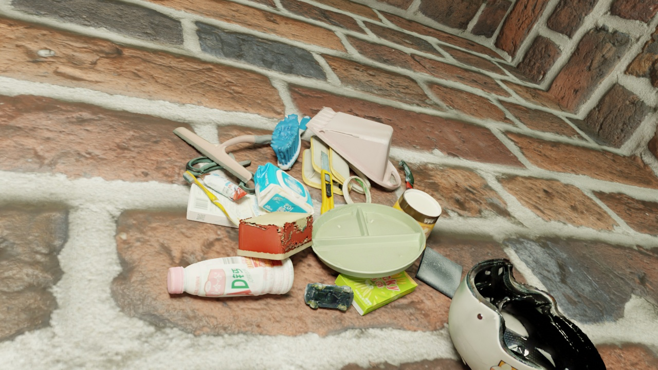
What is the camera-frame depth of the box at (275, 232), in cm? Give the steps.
Edges: (238, 234), (311, 237)
Real size parallel to the image plane ≈ 12.9 cm
Size in the image = √((311 − 238)² + (237 − 234)²) = 73 px
Focal length ≈ 470 px
Depth = focal length × real size ÷ size in the image = 470 × 12.9 ÷ 73 = 83.1 cm
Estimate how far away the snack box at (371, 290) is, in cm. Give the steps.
Edges: (335, 284), (414, 281)
Real size parallel to the image plane ≈ 15.4 cm
Size in the image = √((414 − 335)² + (284 − 281)²) = 79 px
Depth = focal length × real size ÷ size in the image = 470 × 15.4 ÷ 79 = 91.6 cm
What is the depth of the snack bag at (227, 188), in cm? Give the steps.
Edges: (203, 175), (243, 197)
Real size parallel to the image plane ≈ 8.9 cm
Size in the image = √((243 − 203)² + (197 − 175)²) = 46 px
Depth = focal length × real size ÷ size in the image = 470 × 8.9 ÷ 46 = 90.9 cm
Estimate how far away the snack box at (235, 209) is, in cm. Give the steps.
Edges: (188, 199), (267, 213)
Real size parallel to the image plane ≈ 15.7 cm
Size in the image = √((267 − 188)² + (213 − 199)²) = 80 px
Depth = focal length × real size ÷ size in the image = 470 × 15.7 ÷ 80 = 92.2 cm
